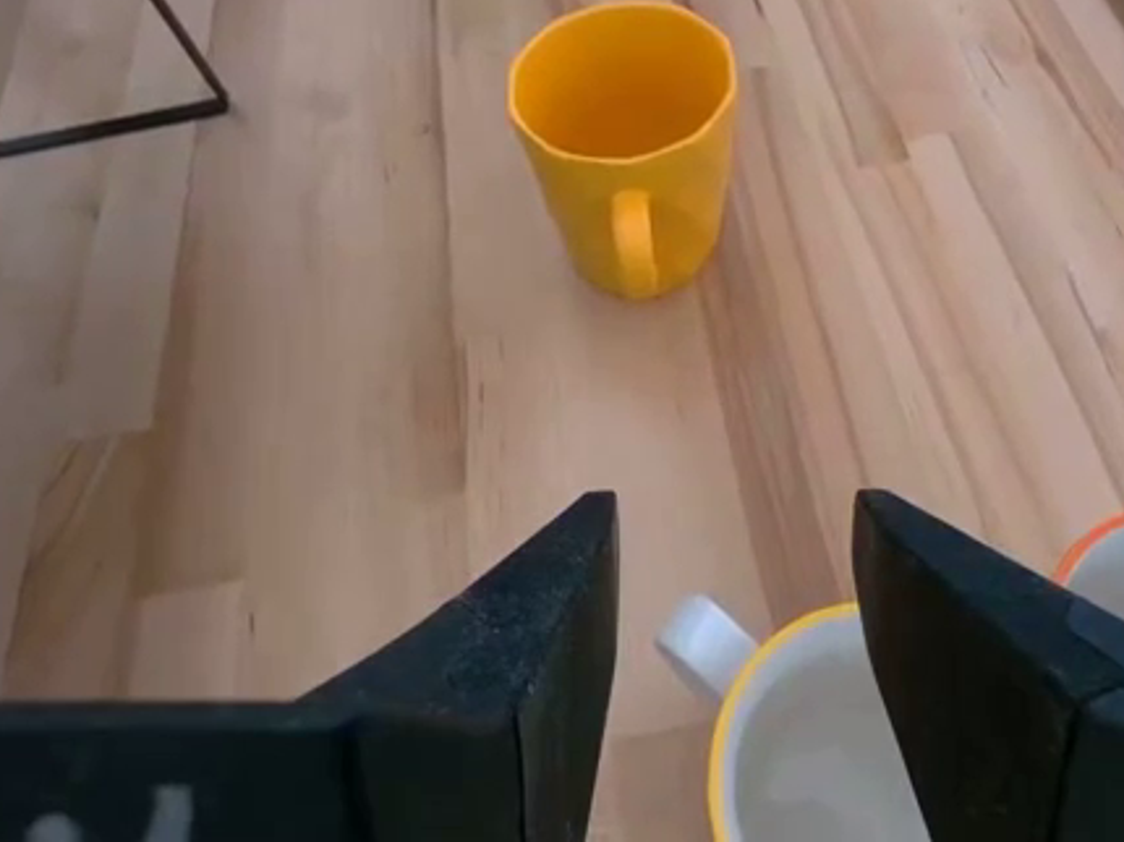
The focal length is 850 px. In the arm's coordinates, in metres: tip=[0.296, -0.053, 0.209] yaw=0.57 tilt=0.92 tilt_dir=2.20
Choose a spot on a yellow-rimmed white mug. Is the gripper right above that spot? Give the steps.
Yellow-rimmed white mug: pixel (809, 780)
Spot straight below the gripper: (751, 697)
Error right in the picture ≈ 0.017 m
Error up in the picture ≈ -0.012 m
Picture right, in the arm's axes = (cos(yaw), sin(yaw)) = (cos(0.57), sin(0.57)) = (0.842, 0.540)
Picture up, in the arm's axes = (-sin(yaw), cos(yaw)) = (-0.540, 0.842)
Move = error right · picture right + error up · picture up = 0.017 · (0.842, 0.540) + (-0.012) · (-0.540, 0.842) = (0.021, -0.001) m
Goal = tip + move = (0.296, -0.053) + (0.021, -0.001) = (0.317, -0.054) m
Length of the move = √(0.021² + (-0.001)²) = 0.021 m
Lined up (within 0.02 m)? 0.021 ≥ 0.02, so no
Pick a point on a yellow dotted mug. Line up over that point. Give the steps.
Yellow dotted mug: pixel (623, 74)
Spot straight below the gripper: (751, 697)
Error right in the picture ≈ -0.043 m
Error up in the picture ≈ 0.258 m
Picture right, in the arm's axes = (cos(yaw), sin(yaw)) = (cos(0.57), sin(0.57)) = (0.842, 0.540)
Picture up, in the arm's axes = (-sin(yaw), cos(yaw)) = (-0.540, 0.842)
Move = error right · picture right + error up · picture up = -0.043 · (0.842, 0.540) + 0.258 · (-0.540, 0.842) = (-0.176, 0.194) m
Goal = tip + move = (0.296, -0.053) + (-0.176, 0.194) = (0.120, 0.141) m
Length of the move = √((-0.176)² + 0.194²) = 0.262 m
Lined up to begin with (within 0.02 m)? 0.262 ≥ 0.02, so no
